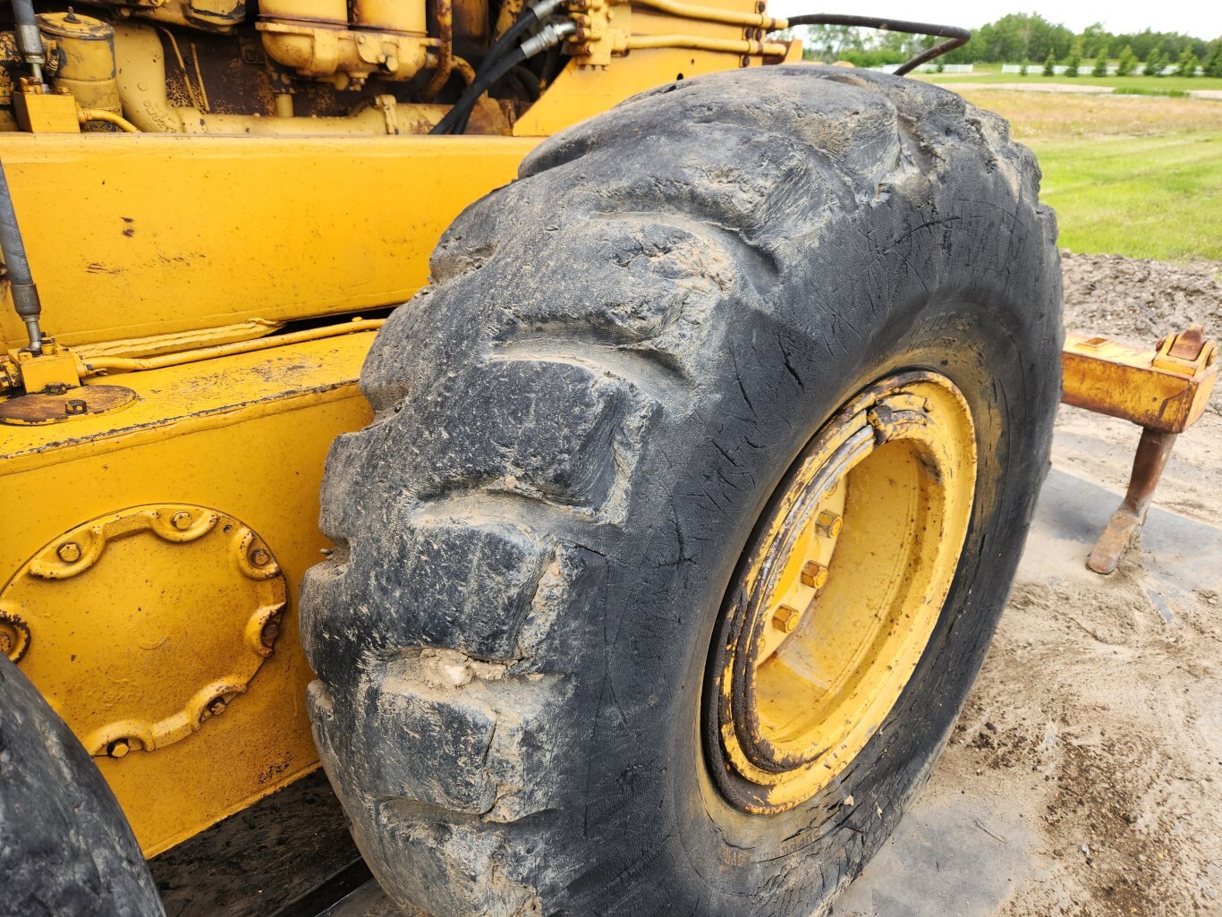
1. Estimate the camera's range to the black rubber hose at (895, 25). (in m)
Approx. 2.41 metres.
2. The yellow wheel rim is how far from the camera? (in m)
Approx. 1.87 metres.
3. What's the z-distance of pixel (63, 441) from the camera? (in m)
Approx. 1.30 metres.
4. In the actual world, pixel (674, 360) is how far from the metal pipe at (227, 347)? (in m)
Approx. 0.63 metres.
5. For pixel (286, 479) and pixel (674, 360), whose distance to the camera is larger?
Pixel (286, 479).
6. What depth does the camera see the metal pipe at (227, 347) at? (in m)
Approx. 1.54 metres.
